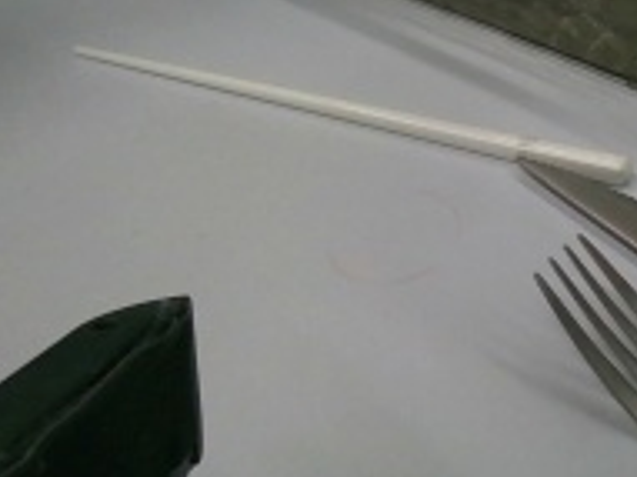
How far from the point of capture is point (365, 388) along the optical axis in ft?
0.574

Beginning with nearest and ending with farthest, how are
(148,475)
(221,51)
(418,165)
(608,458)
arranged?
(148,475) < (608,458) < (418,165) < (221,51)

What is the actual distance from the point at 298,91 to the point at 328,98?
0.014m

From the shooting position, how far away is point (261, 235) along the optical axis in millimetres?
226

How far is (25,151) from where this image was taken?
0.294 meters

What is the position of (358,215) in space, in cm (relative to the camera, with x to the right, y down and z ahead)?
(1.3, -0.7, 22.0)

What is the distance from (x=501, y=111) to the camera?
237 millimetres

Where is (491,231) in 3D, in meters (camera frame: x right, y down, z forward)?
(0.049, -0.002, 0.200)

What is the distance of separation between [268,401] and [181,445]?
0.322 ft

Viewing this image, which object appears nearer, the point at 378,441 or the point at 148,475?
the point at 148,475

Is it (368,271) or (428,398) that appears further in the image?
(368,271)

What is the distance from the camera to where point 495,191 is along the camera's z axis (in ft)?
0.693

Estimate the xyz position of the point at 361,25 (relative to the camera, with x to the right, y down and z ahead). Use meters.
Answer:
(0.019, -0.087, 0.301)

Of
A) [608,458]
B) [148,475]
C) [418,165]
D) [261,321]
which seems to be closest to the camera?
[148,475]

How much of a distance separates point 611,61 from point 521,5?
0.042m

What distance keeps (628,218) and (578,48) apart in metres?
0.082

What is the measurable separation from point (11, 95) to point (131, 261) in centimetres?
13.4

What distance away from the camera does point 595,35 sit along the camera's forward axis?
232mm

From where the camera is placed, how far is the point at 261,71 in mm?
294

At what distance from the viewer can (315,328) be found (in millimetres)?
193

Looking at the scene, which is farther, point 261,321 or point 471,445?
point 261,321

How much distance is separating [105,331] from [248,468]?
97 mm

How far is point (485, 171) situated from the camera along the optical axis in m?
0.218
